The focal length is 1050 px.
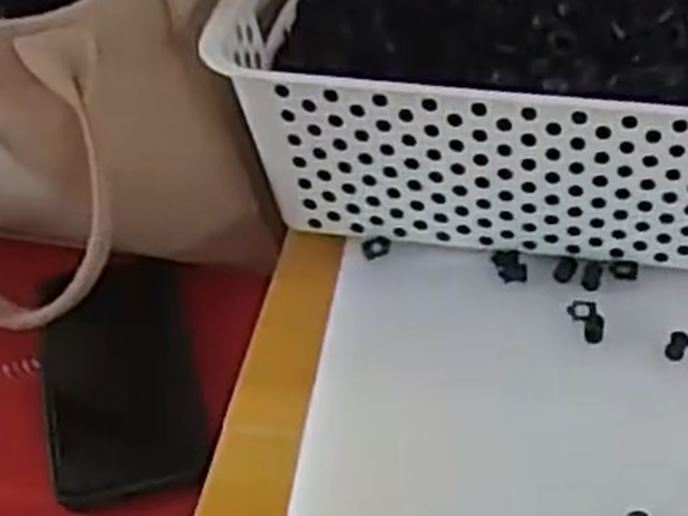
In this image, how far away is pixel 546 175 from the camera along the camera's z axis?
1.611 ft

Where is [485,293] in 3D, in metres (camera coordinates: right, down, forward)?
(0.071, 0.018, 0.523)

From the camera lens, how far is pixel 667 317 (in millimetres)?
497

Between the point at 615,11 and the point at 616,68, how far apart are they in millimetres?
39

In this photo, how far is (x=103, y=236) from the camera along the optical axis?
563mm

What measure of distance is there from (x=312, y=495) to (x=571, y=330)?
14.6 cm

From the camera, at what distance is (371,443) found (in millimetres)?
469

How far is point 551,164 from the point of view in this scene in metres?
0.49

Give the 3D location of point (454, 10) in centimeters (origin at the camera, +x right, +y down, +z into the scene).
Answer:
(6.0, -13.2, 56.7)

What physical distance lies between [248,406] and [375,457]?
0.232 feet

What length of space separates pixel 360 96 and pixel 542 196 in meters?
0.10

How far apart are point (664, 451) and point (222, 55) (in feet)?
0.89

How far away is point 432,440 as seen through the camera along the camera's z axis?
465 millimetres

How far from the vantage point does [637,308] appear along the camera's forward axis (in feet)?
1.66

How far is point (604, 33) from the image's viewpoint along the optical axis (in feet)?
1.76

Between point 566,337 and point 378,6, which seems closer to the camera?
point 566,337

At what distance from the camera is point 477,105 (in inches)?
18.58

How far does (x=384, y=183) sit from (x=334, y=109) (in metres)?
0.05

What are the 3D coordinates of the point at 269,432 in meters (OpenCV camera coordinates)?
(-0.031, 0.078, 0.485)
